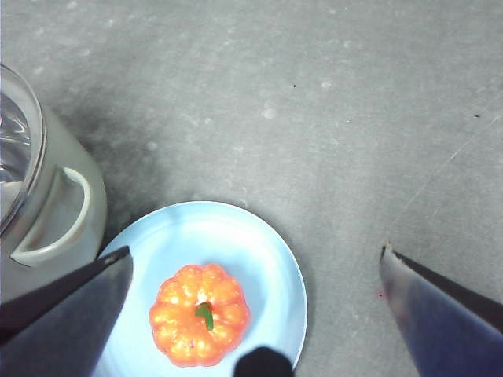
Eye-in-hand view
TCP lateral offset to the plate at (181, 235): left 3 in
axial distance tip to the plate at (181, 235): 8 in
the orange pumpkin at (200, 313) along-axis distance ahead of gripper: 4 in
TCP line-up move for the orange pumpkin at (200, 313): left 2 in and down 4 in
